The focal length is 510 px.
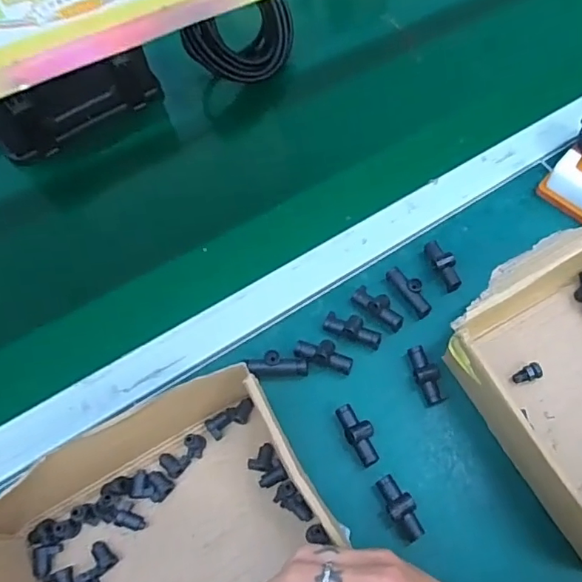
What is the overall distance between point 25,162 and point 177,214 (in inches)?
6.55

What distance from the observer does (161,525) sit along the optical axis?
38.2cm

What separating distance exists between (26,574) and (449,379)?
12.98 inches

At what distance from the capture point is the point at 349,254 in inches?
19.14

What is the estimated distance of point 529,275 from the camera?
38.4 cm

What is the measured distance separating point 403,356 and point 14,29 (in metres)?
0.332

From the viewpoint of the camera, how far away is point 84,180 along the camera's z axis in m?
0.625

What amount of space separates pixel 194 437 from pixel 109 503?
72mm

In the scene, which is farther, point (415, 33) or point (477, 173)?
point (415, 33)

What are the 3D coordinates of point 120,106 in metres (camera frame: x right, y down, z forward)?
(-0.174, -0.195, 0.592)

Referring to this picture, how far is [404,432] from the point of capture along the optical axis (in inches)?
15.80

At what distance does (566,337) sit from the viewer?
0.426 m

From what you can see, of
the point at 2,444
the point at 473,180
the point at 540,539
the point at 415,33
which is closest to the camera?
the point at 540,539

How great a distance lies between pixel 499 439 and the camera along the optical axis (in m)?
0.381

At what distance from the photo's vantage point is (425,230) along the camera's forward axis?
490 millimetres

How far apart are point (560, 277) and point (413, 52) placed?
1.155 feet

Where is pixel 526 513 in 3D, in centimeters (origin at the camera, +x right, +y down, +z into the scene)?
(18.7, 17.6, 36.6)

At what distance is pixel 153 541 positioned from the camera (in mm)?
378

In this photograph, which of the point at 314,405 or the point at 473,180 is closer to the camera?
the point at 314,405

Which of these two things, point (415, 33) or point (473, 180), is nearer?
point (473, 180)

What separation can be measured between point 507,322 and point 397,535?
0.206m

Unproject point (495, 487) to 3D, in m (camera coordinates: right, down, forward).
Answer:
(0.164, 0.158, 0.376)

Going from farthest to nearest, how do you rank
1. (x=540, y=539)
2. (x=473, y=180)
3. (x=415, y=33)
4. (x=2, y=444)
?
(x=415, y=33)
(x=473, y=180)
(x=2, y=444)
(x=540, y=539)
